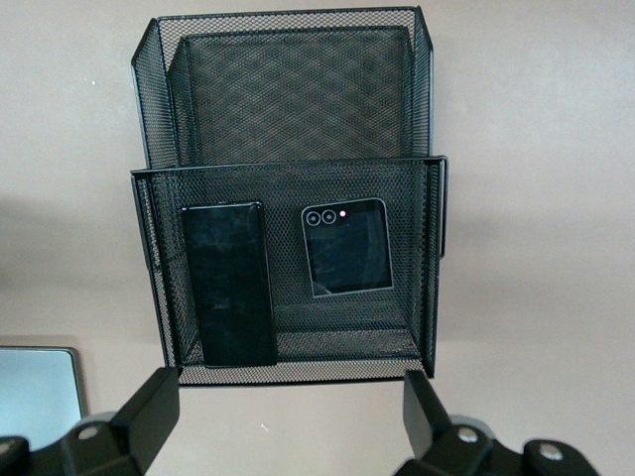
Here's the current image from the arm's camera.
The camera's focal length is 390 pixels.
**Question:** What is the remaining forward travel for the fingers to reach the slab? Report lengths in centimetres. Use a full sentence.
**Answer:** The remaining forward travel before the fingers are even with the slab is 17.5 centimetres.

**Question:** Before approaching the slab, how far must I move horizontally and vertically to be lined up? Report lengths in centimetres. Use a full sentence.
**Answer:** Before approaching the slab, the arm must first move 6.7 centimetres to the left and 0.1 centimetres up.

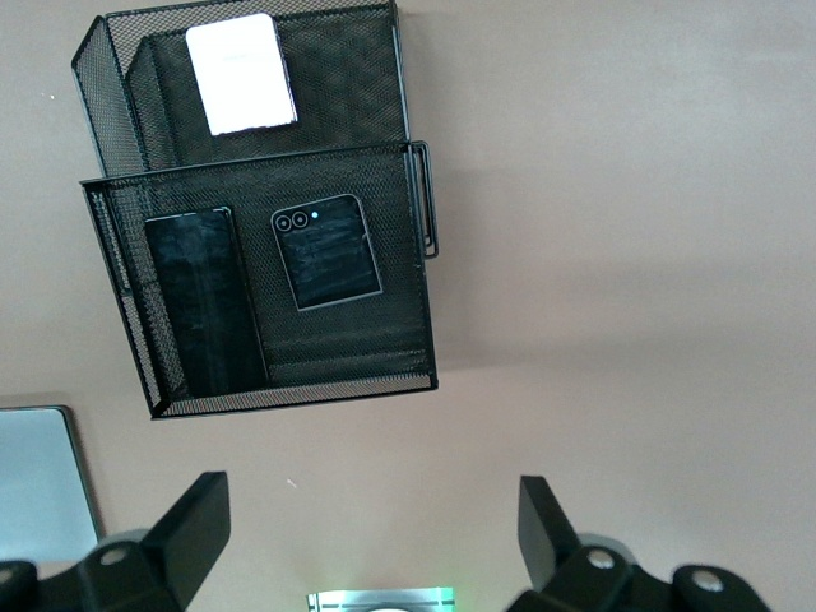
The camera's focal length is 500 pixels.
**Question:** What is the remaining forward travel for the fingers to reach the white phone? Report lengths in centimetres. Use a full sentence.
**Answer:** The remaining forward travel before the fingers are even with the white phone is 27.2 centimetres.

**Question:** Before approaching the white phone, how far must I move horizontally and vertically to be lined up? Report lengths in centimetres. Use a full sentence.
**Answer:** Before approaching the white phone, the arm must first move 12.5 centimetres to the left and 22.6 centimetres up.

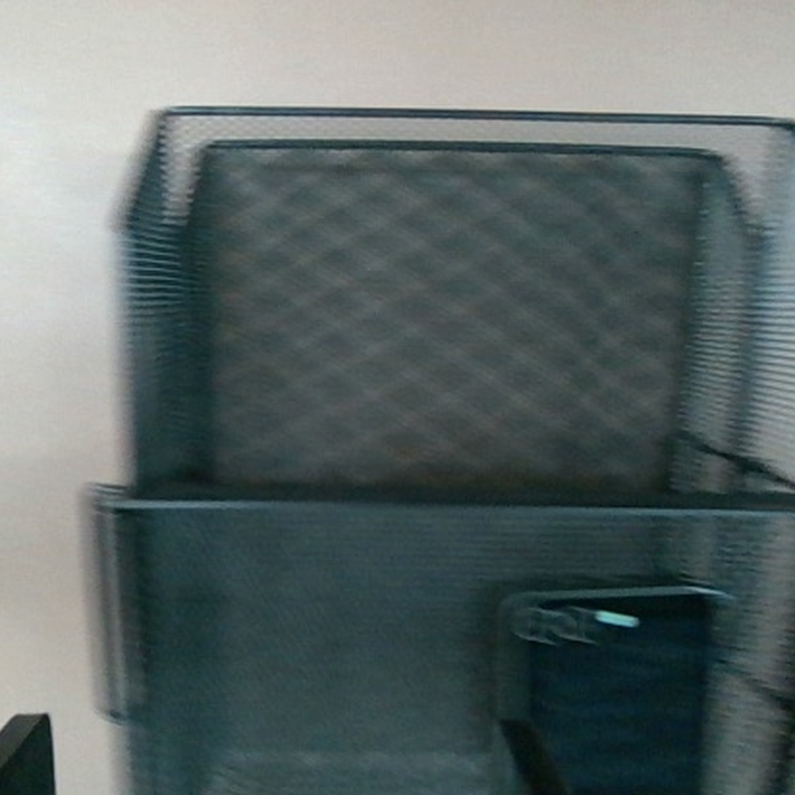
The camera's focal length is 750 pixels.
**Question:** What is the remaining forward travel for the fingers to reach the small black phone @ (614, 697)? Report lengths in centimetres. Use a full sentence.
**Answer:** The remaining forward travel before the fingers are even with the small black phone @ (614, 697) is 9.0 centimetres.

